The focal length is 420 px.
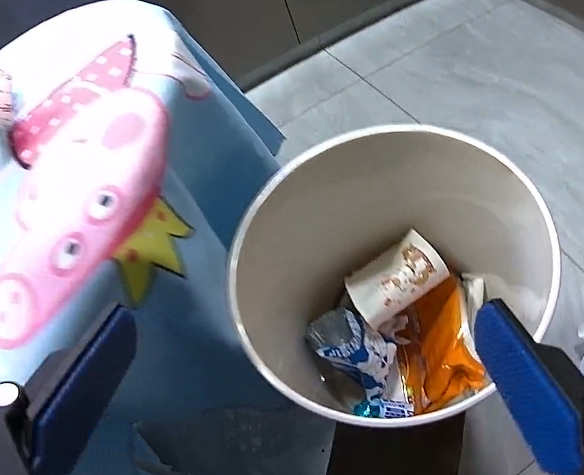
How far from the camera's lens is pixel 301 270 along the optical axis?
344 mm

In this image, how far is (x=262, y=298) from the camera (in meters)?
0.288

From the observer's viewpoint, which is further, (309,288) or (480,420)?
(480,420)

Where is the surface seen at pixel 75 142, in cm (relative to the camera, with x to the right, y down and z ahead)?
(-12.6, -5.2, 21.6)

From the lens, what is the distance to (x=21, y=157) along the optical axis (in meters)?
0.238

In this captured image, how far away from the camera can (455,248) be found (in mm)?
356

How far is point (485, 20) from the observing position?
3.350ft

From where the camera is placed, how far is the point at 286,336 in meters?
0.318

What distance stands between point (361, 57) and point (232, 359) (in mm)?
1042

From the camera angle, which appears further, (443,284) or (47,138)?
(443,284)

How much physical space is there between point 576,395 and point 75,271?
181 mm

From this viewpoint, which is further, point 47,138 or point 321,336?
point 321,336

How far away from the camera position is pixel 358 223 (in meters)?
0.354

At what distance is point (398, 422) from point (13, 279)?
19.8 centimetres

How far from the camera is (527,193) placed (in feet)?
0.734

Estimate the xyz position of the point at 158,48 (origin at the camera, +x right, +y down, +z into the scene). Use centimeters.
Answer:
(-9.1, -12.4, 25.1)

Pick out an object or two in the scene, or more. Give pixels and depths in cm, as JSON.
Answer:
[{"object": "paper cup", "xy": [395, 281], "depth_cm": 34.9}, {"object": "blue-white wrapper", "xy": [354, 349], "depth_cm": 33.1}, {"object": "white round bin", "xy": [402, 169], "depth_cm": 30.2}, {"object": "orange packet", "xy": [443, 346], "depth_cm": 33.8}, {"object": "Peppa Pig tablecloth", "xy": [82, 176], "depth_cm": 19.6}]

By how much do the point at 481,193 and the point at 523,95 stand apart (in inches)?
30.08
